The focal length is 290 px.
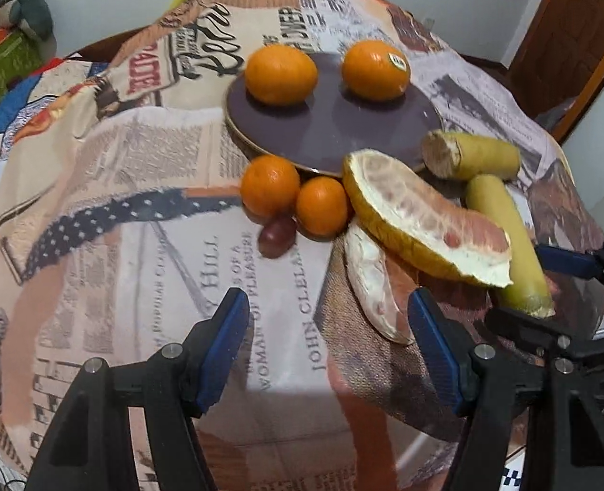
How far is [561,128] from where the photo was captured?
858 mm

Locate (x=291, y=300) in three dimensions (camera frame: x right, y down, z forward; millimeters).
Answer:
(-6, 29, 152)

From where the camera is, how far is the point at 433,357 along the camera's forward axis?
78 mm

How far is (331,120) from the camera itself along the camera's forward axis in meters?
0.24

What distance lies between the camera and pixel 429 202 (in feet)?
0.48

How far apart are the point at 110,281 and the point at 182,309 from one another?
5.0 cm

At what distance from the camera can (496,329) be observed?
0.417ft

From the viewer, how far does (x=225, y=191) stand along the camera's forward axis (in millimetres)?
184

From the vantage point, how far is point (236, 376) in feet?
0.42

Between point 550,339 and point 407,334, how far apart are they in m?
0.07

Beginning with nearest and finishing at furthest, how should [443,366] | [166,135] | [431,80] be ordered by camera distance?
1. [443,366]
2. [166,135]
3. [431,80]

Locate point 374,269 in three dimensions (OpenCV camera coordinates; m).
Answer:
(0.037, 0.012, 0.145)

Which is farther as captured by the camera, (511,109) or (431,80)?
(511,109)

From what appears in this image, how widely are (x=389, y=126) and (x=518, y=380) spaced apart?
23.5 cm

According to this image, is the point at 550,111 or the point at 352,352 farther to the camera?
the point at 550,111

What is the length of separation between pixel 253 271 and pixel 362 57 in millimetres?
203

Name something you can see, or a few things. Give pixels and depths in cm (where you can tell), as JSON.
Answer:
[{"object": "dark round plate", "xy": [357, 135], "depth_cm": 22.8}, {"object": "wooden door", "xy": [581, 6]}, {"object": "newspaper-print cloth", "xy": [138, 206], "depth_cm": 16.4}, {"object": "grape", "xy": [275, 236], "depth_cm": 16.0}]

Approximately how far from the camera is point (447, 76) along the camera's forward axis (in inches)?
12.16
